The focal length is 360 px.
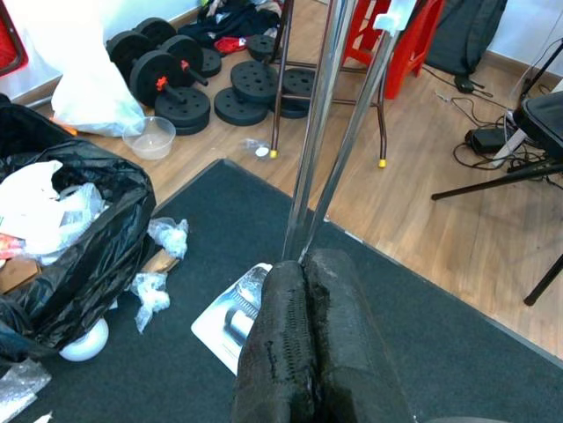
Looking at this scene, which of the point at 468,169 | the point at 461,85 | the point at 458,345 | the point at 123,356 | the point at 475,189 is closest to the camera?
the point at 123,356

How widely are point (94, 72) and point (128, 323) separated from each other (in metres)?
0.712

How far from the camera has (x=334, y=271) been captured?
0.080 metres

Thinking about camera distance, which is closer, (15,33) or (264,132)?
(15,33)

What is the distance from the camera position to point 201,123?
1173mm

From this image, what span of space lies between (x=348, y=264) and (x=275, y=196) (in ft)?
3.219

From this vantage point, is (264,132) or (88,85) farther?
(264,132)

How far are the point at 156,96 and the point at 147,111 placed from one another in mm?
59

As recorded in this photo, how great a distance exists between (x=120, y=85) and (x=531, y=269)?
1375mm

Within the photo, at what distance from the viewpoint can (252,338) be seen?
0.231ft

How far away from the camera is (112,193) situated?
0.783 m

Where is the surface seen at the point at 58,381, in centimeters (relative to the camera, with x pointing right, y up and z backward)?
(-44.2, -32.9, -68.0)

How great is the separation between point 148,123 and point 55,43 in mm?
310

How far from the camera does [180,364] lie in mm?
738

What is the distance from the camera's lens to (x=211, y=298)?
2.744ft

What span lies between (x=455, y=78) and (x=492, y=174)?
2.037ft

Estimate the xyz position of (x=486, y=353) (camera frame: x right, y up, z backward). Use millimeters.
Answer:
(504, -362, -894)

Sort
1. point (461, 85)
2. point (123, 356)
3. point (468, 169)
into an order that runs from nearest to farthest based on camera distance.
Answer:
point (123, 356) → point (468, 169) → point (461, 85)

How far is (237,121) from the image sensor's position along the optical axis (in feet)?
4.029

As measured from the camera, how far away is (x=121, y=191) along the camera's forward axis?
0.778m

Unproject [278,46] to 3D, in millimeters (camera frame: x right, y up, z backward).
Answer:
(-32, 603, -1305)

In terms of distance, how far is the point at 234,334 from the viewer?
0.764 m
